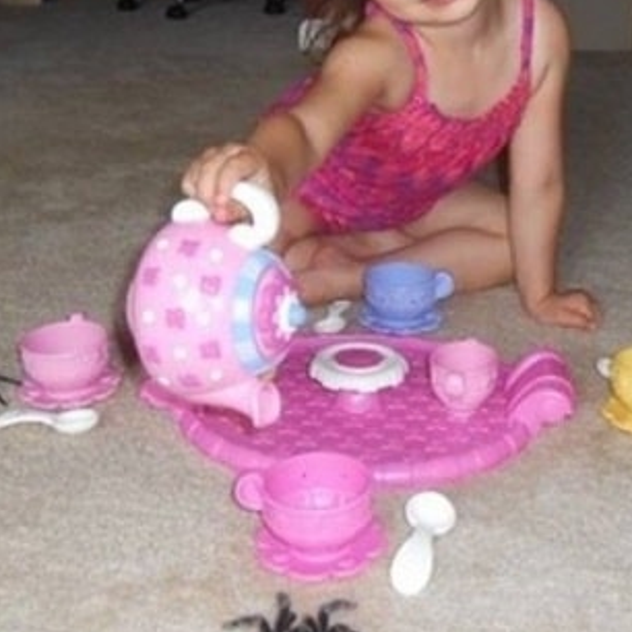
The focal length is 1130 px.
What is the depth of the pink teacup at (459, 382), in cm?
87.6
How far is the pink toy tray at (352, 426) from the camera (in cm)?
85.3
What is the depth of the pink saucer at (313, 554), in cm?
68.0
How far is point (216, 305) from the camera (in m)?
0.704
